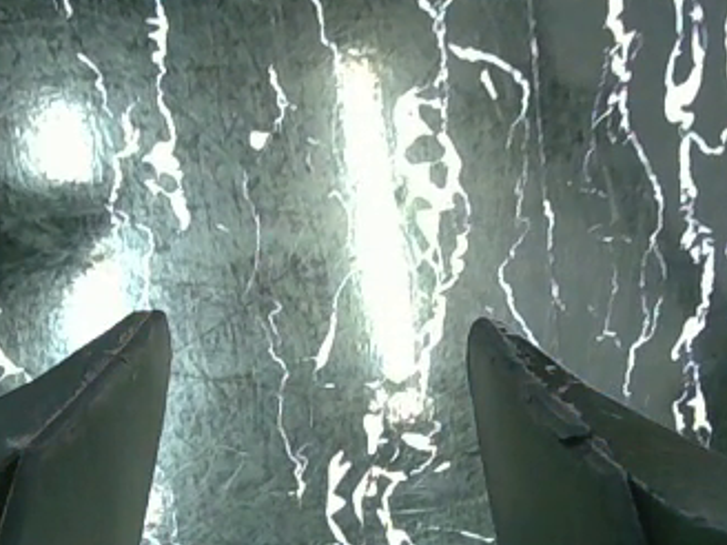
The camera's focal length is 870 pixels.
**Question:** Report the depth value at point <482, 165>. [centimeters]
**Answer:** 31.2 centimeters

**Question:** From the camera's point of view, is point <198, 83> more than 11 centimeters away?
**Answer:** yes

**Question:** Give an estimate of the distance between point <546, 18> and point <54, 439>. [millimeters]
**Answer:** 272 millimeters

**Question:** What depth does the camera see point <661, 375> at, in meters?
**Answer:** 0.379 meters

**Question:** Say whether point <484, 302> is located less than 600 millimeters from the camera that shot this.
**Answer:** yes

